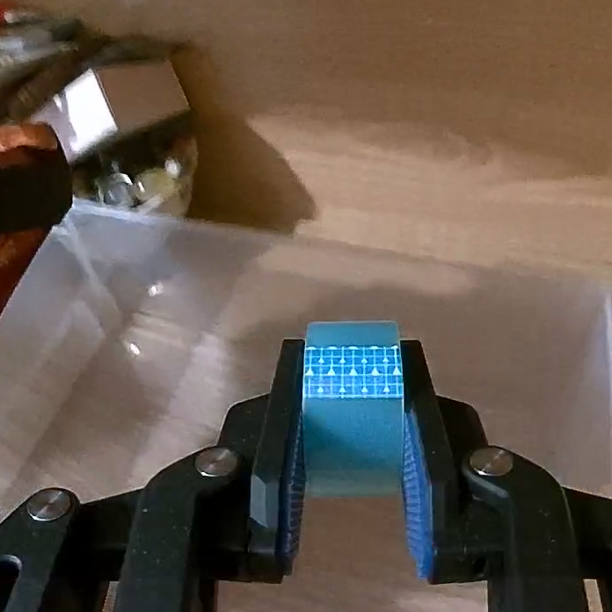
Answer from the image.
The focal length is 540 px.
the blue tape roll width estimate: 18 mm.
